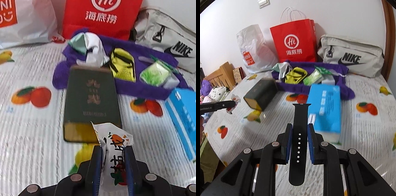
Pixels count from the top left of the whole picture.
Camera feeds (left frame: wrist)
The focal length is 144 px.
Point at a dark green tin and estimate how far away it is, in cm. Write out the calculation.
Pixel: (91, 101)
Edges: (65, 102), (119, 107)
Apparent size = √((119 − 65)² + (107 − 102)²) = 54 px
Physical size ≈ 7.7 cm
Distance = focal length × physical size / apparent size = 144 × 7.7 / 54 = 20.5 cm
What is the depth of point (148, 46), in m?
0.447
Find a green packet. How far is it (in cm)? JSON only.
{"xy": [154, 73], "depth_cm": 34.0}
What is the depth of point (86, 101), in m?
0.195
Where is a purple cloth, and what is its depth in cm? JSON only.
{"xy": [138, 89], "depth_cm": 30.6}
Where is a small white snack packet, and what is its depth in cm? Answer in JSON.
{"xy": [115, 145], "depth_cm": 11.7}
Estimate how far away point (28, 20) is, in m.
0.252
